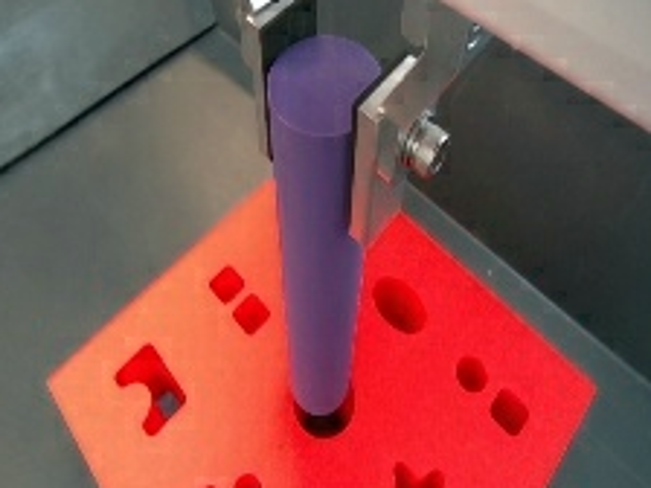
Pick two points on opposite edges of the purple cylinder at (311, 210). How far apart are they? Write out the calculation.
Actual size ≈ 13.7 cm
Opposite edges: (294, 395), (327, 36)
Apparent size = √((327 - 294)² + (395 - 36)²) = 361 px
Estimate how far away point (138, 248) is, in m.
0.38
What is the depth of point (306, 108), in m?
0.12
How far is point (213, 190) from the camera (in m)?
0.41
